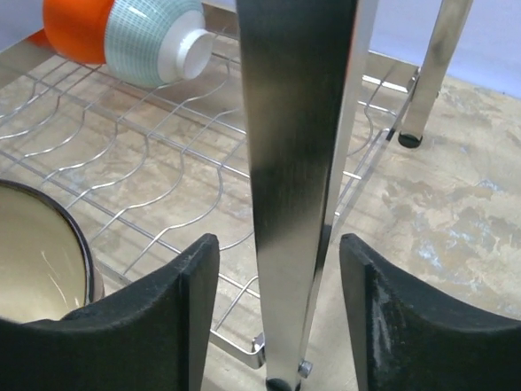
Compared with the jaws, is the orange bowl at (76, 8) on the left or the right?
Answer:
left
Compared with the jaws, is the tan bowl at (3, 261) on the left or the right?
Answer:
left
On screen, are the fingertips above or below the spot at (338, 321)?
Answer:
above
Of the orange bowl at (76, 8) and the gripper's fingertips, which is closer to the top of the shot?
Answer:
the orange bowl at (76, 8)
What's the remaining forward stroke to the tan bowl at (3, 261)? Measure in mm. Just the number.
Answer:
13
